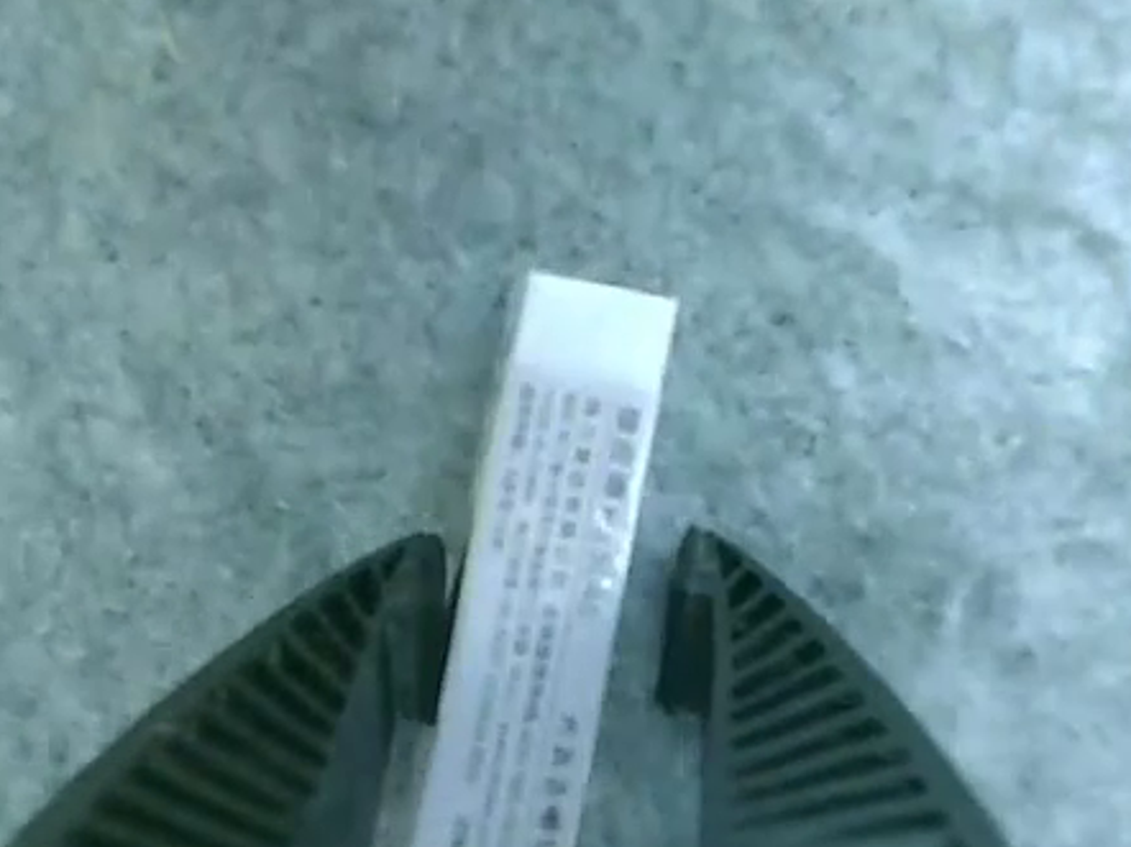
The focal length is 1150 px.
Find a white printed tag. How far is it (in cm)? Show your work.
Position in the image: (551, 587)
Endpoints: (460, 581), (616, 611)
Size in the image = √((616 − 460)² + (611 − 581)²) = 159 px
Actual size ≈ 1.6 cm
Distance from the camera = focal length × actual size / size in the image = 1150 × 1.6 / 159 = 11.6 cm
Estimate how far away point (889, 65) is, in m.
0.124
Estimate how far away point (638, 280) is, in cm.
12.6
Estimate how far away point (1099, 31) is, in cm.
12.1
